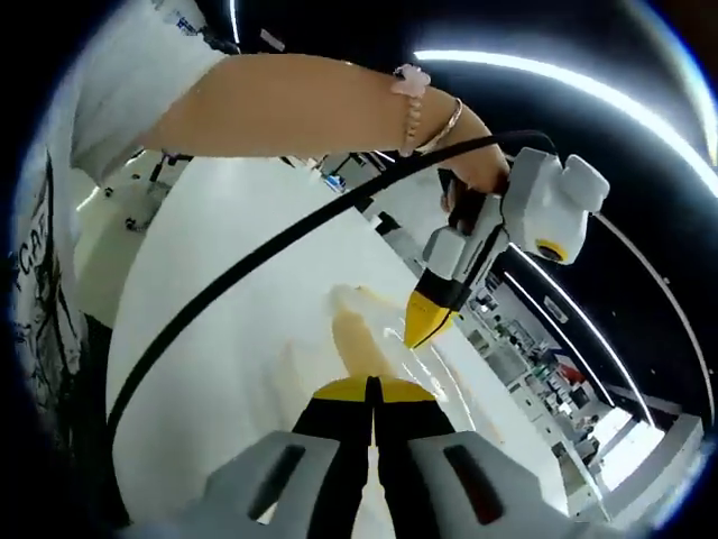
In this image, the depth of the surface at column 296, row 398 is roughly 168 millimeters.
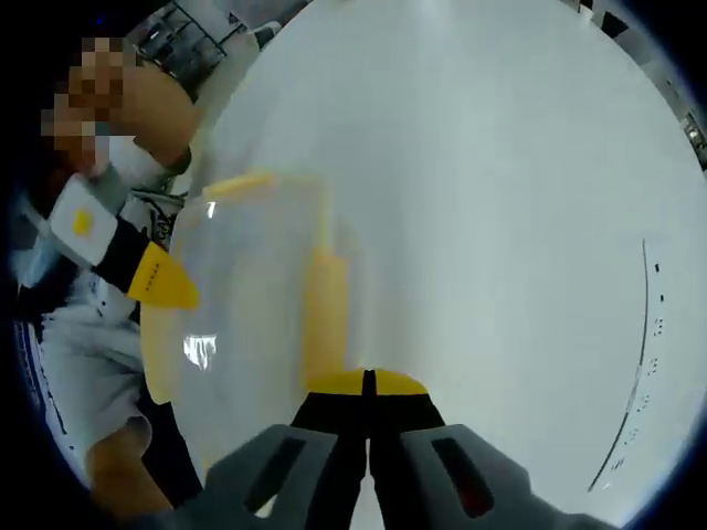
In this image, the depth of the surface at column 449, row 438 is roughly 57 millimeters.
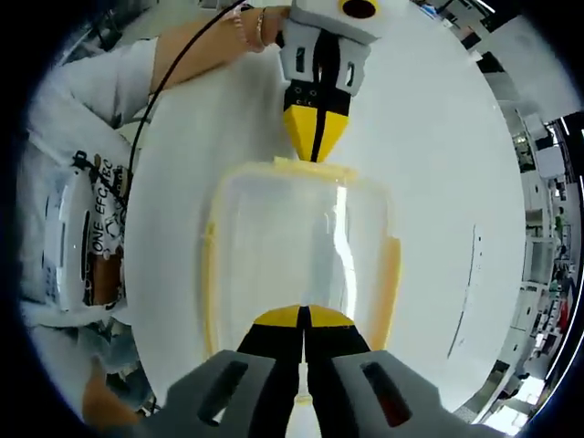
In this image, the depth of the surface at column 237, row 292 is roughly 193 millimeters.
